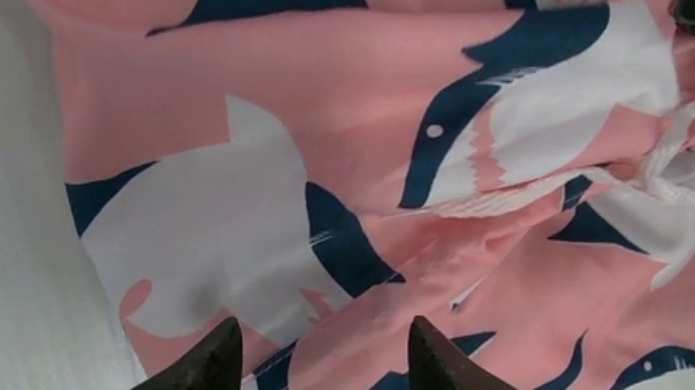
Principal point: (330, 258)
What would the coordinates of the white drawstring be in the camera's reference frame (x right, y down, z forward), in centimetres?
(10.6, -2.2, 19.3)

